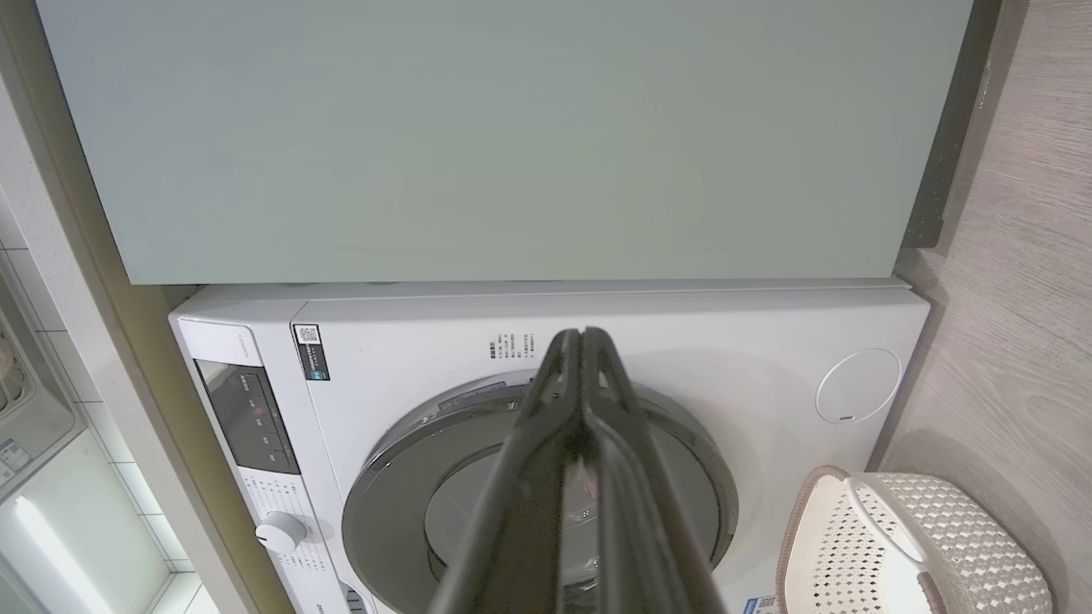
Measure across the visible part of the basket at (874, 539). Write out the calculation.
True size ≈ 25.7 cm
Edges: (785, 539), (1012, 539)
Size in pixels = 1012 − 785 = 227 px
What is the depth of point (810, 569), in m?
0.67
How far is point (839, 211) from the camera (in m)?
0.50
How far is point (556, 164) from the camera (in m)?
0.45
